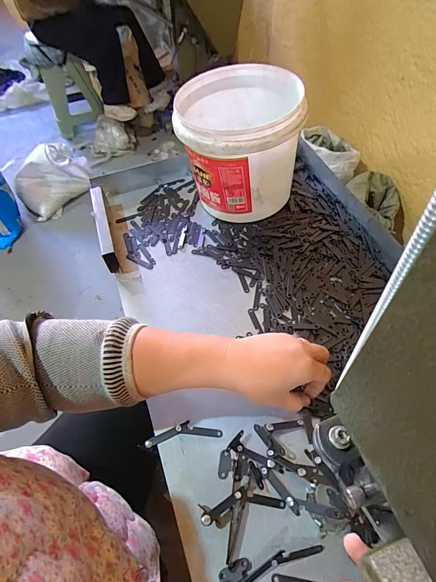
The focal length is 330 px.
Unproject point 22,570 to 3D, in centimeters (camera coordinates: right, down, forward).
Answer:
(-12.0, 17.2, 18.8)

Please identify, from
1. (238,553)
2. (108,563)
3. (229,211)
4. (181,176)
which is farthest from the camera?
(181,176)

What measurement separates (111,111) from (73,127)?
34.1 cm

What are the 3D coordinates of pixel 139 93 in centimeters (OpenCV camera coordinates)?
(-52.2, -131.6, 241.1)

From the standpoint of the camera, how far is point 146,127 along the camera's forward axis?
7.834 ft

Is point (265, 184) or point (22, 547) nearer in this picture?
point (22, 547)

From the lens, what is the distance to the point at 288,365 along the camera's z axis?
0.298 meters

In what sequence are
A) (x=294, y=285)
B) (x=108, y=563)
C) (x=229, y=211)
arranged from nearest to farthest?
(x=108, y=563)
(x=294, y=285)
(x=229, y=211)

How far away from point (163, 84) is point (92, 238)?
1.209 metres

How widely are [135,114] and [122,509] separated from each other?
2.274m

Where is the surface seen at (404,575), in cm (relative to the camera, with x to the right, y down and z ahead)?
(8.8, 13.3, 13.4)

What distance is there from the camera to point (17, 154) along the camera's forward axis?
2333 mm

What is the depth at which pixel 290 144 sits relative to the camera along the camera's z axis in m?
0.474

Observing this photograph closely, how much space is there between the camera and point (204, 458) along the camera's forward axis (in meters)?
0.336

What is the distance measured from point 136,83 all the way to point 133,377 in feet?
8.106

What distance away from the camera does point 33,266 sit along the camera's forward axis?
1802mm

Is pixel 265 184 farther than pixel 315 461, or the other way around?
pixel 265 184

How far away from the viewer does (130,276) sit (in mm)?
510

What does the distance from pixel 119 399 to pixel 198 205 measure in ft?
1.280

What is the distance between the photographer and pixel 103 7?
2.301 m

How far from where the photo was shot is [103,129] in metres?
2.203

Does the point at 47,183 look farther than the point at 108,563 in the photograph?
Yes

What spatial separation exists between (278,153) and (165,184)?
0.254m
